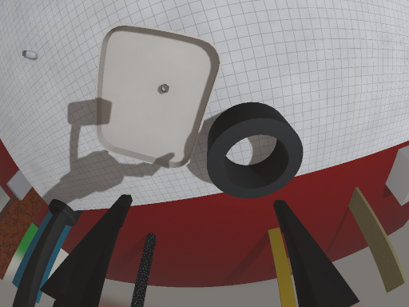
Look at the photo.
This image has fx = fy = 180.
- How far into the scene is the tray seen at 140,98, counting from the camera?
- Its depth is about 20.4 centimetres.
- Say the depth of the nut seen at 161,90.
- Approximately 19.4 centimetres.
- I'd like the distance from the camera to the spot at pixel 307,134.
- I'd estimate 22.6 centimetres.
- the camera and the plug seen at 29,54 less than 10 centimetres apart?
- no
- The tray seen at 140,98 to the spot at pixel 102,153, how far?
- Around 11.8 centimetres, point to point.
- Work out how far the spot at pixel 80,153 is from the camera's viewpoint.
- Roughly 25.7 centimetres.
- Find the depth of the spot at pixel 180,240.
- I'd estimate 218.2 centimetres.
